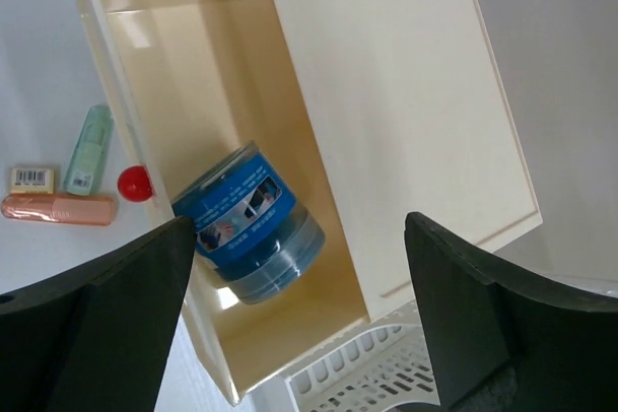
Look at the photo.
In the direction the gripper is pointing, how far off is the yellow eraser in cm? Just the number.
13.2

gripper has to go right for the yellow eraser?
No.

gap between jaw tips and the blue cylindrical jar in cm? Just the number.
5.6

